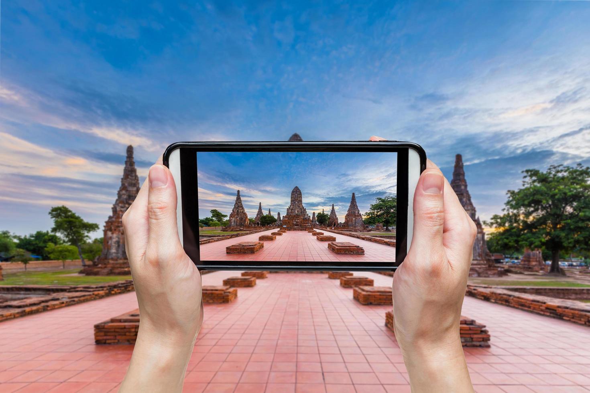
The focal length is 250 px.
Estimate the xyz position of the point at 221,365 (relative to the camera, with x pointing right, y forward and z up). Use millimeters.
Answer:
(-1171, 3967, -2683)

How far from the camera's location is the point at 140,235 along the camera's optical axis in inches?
46.6

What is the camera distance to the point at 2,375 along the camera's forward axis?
3.71 metres

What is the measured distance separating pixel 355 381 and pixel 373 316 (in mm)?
3075

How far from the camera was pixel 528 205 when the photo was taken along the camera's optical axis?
20.0 metres

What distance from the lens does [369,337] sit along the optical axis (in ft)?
16.5

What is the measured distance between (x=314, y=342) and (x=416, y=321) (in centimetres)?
430

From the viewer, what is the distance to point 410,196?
1.30 metres

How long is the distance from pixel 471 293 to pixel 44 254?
43577mm

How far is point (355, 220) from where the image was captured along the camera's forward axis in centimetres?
155

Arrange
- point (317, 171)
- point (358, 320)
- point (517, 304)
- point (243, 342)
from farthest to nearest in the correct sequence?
point (517, 304)
point (358, 320)
point (243, 342)
point (317, 171)

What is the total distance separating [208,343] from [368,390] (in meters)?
3.02

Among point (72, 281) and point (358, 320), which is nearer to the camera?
point (358, 320)

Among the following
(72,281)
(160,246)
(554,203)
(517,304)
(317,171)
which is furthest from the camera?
(554,203)

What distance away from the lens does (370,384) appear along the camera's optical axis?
345cm

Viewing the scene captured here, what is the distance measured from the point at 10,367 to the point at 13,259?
95.3 feet

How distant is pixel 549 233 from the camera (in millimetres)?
18781

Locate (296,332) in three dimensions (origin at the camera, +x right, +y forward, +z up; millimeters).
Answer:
(38, 5277, -2881)

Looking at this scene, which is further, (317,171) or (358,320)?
(358,320)

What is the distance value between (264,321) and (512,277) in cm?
1981

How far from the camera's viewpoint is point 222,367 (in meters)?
3.91

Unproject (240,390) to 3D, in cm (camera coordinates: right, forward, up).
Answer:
(-72, 332, -258)

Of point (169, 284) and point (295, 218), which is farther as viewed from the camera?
point (295, 218)
